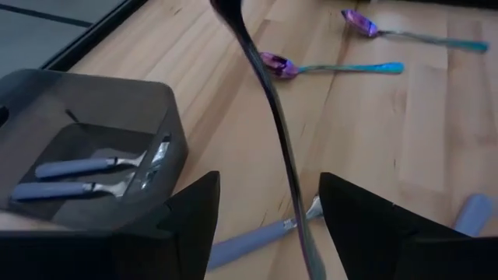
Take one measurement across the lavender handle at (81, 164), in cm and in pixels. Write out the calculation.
Real span ≈ 9.1 cm
Endpoints: (35, 171), (115, 160)
Apparent span = √((115 − 35)² + (171 − 160)²) = 81 px
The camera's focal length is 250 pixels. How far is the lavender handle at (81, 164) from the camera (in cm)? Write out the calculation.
Depth = focal length × real span ÷ apparent span = 250 × 9.1 ÷ 81 = 28.1 cm
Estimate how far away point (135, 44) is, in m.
0.42
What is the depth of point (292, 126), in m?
0.30
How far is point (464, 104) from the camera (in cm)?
30.0
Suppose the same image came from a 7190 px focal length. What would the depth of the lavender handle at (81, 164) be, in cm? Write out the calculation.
Depth = focal length × real span ÷ apparent span = 7190 × 9.1 ÷ 81 = 807.8 cm
